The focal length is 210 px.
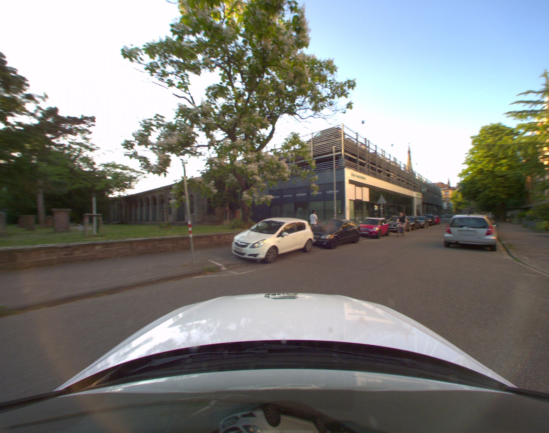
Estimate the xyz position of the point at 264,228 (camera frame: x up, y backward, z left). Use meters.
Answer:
(-0.55, -8.47, 0.57)

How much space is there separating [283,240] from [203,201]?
64.7ft

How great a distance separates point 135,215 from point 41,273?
40855mm

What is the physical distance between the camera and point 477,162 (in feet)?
118

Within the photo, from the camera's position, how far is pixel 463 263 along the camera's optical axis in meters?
6.51

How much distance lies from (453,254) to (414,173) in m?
35.5

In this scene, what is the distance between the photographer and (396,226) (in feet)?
61.0

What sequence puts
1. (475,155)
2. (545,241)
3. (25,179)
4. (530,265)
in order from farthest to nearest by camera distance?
(475,155) → (25,179) → (545,241) → (530,265)

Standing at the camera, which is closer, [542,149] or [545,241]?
[545,241]

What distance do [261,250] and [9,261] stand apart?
22.9ft

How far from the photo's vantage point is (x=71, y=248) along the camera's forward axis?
6496 mm

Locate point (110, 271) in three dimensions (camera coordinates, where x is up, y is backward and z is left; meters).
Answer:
(-1.54, -5.72, 4.68)

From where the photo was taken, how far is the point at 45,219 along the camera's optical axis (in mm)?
30253

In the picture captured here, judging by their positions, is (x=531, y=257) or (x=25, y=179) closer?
(x=531, y=257)

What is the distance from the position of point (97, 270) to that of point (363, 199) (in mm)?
21142

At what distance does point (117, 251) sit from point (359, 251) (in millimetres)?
9526

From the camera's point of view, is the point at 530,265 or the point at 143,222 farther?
the point at 143,222

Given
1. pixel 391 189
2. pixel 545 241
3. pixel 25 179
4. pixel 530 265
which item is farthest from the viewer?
pixel 391 189

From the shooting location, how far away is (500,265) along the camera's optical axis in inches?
248

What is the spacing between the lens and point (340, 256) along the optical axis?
7968 mm

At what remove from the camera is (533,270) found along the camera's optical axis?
5758 millimetres

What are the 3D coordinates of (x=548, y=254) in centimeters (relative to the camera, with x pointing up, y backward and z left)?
(-141, -746, -981)

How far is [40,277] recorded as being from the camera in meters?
5.04
